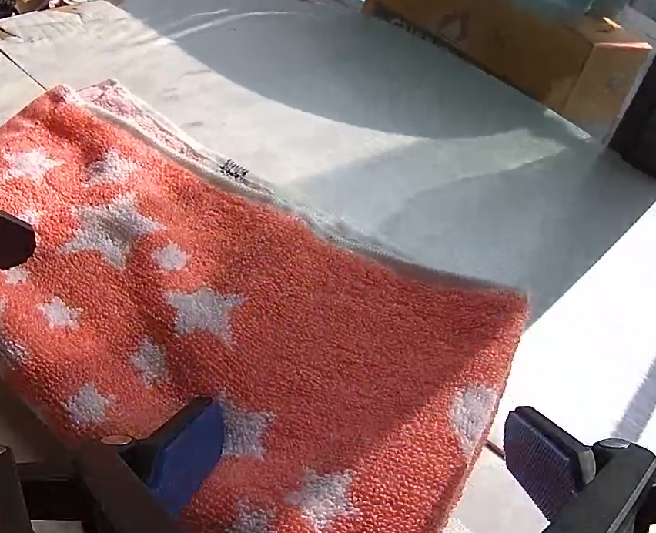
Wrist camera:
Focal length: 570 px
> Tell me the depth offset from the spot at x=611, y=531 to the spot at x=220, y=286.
I'd say 0.132 m.
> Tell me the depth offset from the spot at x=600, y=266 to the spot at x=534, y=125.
I'd say 0.121 m.
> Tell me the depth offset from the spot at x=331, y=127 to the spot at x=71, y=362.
I'd say -0.173 m.
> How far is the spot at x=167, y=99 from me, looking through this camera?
Somewhere near 0.312 m.
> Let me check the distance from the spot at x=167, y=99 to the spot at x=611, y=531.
0.309 m or so.
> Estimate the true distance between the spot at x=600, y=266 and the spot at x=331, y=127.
approx 0.173 m
